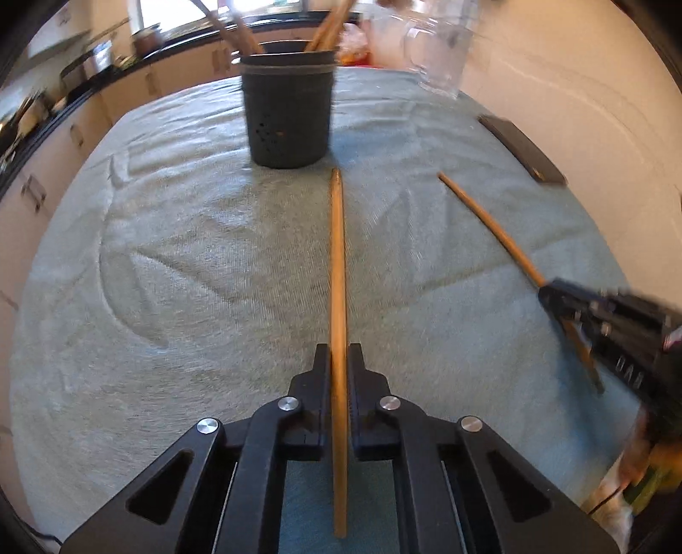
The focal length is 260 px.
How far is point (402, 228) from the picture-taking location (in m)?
0.175

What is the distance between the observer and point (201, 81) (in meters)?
0.894

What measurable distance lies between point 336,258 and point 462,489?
13.1 cm

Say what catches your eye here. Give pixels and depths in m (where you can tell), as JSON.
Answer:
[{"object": "wooden chopstick", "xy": [337, 272], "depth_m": 0.149}, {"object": "black phone", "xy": [522, 149], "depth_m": 0.265}, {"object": "green towel", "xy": [179, 272], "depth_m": 0.145}, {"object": "clear glass jug", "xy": [439, 56]}, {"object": "dark utensil holder", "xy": [287, 113], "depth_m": 0.156}]

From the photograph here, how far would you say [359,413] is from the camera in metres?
0.075

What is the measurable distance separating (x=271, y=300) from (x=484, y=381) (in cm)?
12.8

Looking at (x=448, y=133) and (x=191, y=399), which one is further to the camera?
(x=448, y=133)

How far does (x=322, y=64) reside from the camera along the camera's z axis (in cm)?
13.1

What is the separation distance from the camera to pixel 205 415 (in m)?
0.107

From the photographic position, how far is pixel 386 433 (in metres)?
0.067

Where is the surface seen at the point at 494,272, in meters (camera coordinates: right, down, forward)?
(0.110, -0.008, 0.162)

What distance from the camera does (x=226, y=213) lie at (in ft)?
0.565

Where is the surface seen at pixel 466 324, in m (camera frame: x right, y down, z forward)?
(0.075, 0.024, 0.141)

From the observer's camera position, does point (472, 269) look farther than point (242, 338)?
Yes

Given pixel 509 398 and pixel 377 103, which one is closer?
pixel 509 398

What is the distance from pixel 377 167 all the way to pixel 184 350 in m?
0.201

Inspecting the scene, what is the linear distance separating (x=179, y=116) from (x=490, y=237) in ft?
1.364

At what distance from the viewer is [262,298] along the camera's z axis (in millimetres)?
142
